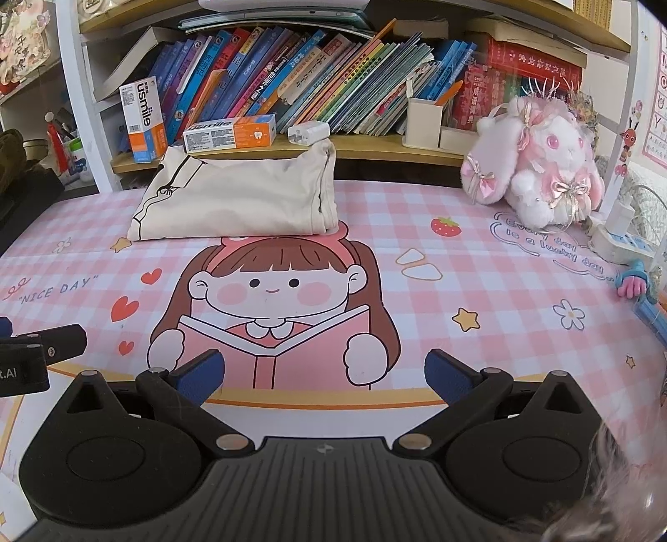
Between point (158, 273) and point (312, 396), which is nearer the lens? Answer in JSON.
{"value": "point (312, 396)"}
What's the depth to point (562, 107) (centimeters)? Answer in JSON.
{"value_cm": 27.0}
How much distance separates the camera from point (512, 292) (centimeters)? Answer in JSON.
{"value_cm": 26.3}
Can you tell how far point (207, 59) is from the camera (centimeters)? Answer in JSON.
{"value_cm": 38.4}
